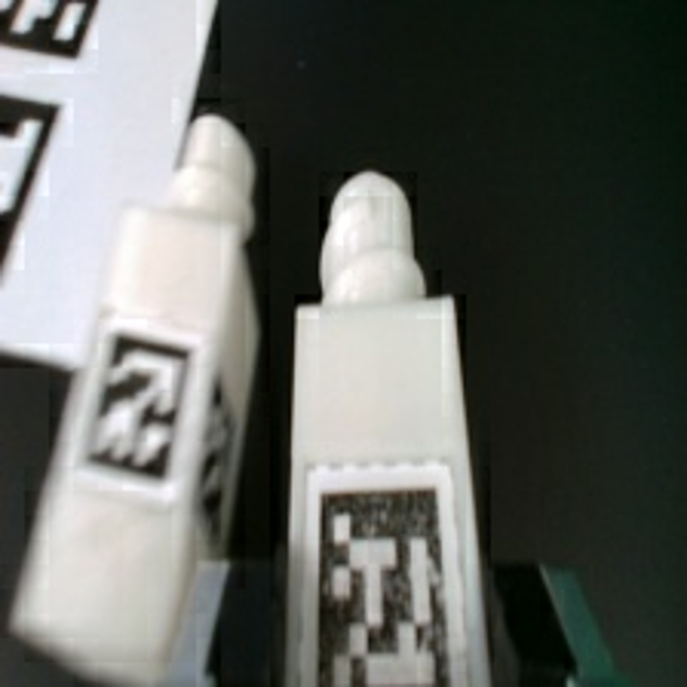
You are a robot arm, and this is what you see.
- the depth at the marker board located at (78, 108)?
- I'd estimate 17.4 centimetres.
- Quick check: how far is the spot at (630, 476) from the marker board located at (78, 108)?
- Looks like 19.2 centimetres.
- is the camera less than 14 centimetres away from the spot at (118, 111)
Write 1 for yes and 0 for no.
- 0
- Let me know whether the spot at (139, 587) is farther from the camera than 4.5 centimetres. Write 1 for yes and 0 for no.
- 1
